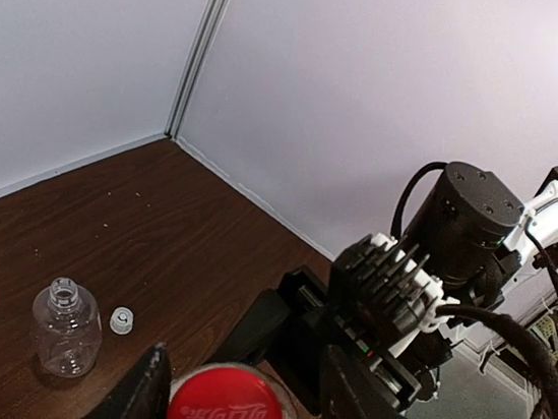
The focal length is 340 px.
Q1. Would the red cap at pixel 220,393 need a longer hook than the bottle at pixel 66,330 to pull it in to the camera?
A1. No

Q2. In the horizontal range covered by the bottle at pixel 66,330 and the red cap at pixel 220,393, is the bottle at pixel 66,330 at the right or left end?
A2. Left

Q3. Which side of the frame should the arm head for if it wants to touch the white cap at pixel 123,316: left or right?
A3. Left

Q4. Where would the white cap at pixel 123,316 land, bottom or top, once the image is given a quarter-turn counterclockwise?
A4. Bottom

Q5. In 'the red cap at pixel 220,393 is ___ the camera than the bottle at pixel 66,330', which phrase, farther from or closer to, would make the sentence wrong?
A5. Farther from

Q6. To crop the bottle at pixel 66,330 out of this picture while leaving the red cap at pixel 220,393 in, which edge, right or left, should the crop come from?
A6. Left

